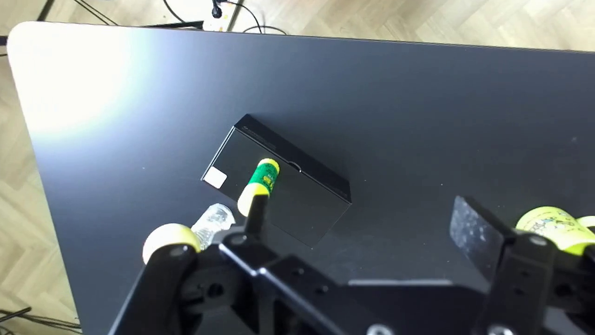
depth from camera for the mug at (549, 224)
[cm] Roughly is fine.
51 cm.
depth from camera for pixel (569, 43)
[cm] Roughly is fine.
115 cm.
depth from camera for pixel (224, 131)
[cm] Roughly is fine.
55 cm.
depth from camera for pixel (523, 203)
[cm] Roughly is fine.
55 cm.
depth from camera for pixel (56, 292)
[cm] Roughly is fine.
181 cm.
